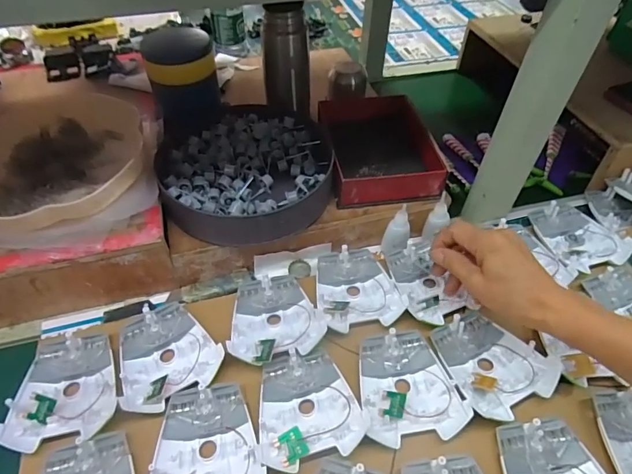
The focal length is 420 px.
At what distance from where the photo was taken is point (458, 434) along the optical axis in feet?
1.270

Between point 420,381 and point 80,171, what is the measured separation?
0.442 meters

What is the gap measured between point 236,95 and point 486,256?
0.484m

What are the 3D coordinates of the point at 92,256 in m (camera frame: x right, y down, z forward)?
(-0.230, 0.020, 0.434)

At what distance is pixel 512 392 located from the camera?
0.412 meters

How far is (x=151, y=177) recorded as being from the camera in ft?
1.552

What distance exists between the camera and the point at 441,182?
1.684ft

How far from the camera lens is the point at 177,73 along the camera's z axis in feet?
1.834

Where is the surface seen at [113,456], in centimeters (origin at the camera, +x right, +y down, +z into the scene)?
(-18.0, 19.5, 37.3)

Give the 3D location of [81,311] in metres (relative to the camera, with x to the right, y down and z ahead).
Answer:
(-0.273, 0.087, 0.491)

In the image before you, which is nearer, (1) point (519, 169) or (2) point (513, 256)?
(2) point (513, 256)

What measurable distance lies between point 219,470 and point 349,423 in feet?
0.401

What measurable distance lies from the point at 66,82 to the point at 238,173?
1.165 feet

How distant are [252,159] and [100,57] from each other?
327 mm

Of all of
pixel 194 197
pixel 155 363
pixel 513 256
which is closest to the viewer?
pixel 513 256

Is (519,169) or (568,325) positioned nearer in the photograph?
(568,325)

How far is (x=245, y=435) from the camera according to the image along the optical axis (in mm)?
382

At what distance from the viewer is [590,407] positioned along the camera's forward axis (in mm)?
412

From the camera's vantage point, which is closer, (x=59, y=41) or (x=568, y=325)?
(x=568, y=325)

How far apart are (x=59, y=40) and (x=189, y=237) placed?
71.9cm

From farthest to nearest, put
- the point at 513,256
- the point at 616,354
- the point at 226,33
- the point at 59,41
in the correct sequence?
the point at 59,41
the point at 226,33
the point at 513,256
the point at 616,354

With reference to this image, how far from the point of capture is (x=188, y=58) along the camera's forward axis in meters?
0.559

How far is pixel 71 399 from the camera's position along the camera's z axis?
1.355 feet
